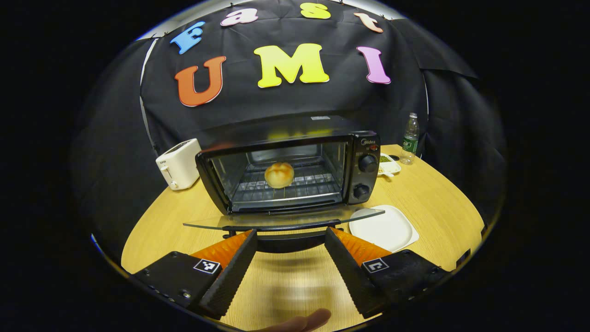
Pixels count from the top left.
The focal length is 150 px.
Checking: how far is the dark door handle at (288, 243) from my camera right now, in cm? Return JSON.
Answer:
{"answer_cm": 13.3}
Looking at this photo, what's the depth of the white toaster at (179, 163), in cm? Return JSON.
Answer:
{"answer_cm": 38.7}
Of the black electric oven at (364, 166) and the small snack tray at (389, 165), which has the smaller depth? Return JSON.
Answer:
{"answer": "black electric oven"}
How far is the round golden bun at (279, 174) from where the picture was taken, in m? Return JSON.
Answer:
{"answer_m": 0.311}
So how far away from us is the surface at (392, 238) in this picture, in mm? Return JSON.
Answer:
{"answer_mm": 203}
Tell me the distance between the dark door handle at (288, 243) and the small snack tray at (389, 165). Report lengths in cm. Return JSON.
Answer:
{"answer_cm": 43.4}
